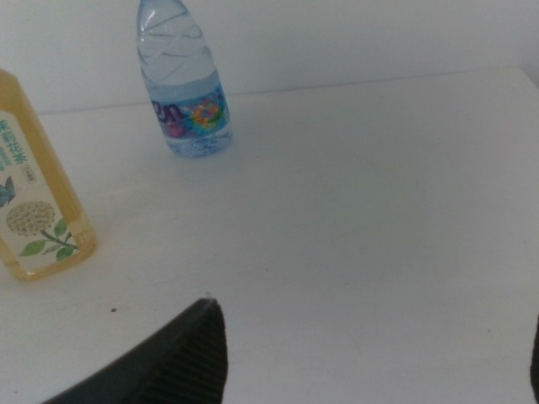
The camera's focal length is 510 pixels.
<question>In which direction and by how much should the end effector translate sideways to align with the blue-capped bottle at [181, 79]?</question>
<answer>left by 0.159 meters</answer>
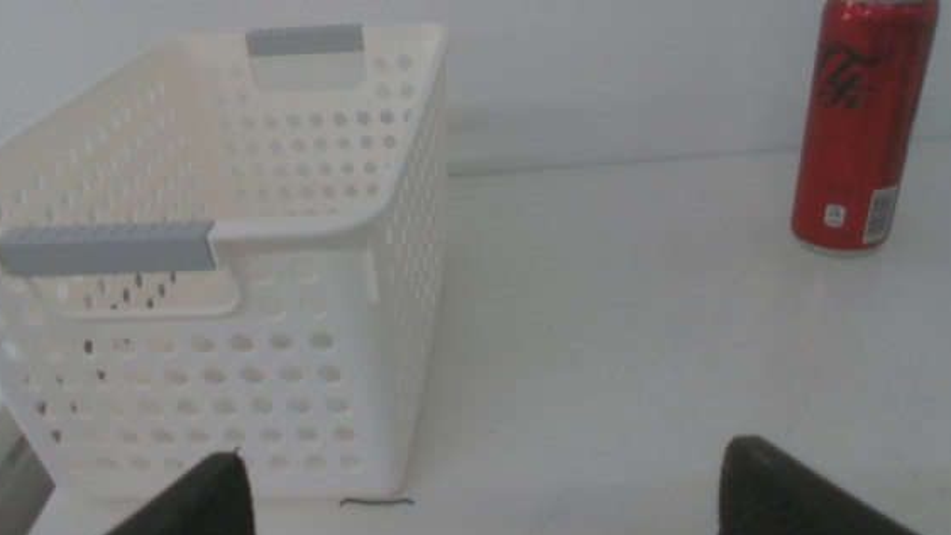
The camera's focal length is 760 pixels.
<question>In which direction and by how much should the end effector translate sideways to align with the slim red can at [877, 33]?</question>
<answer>right by 0.201 meters</answer>
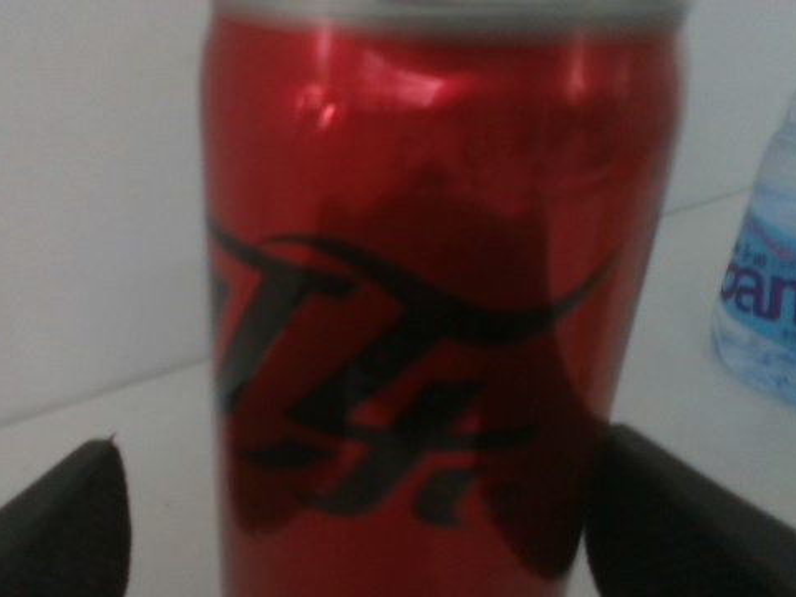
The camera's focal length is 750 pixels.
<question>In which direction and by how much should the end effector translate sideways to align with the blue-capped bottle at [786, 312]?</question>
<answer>right by 0.150 meters</answer>
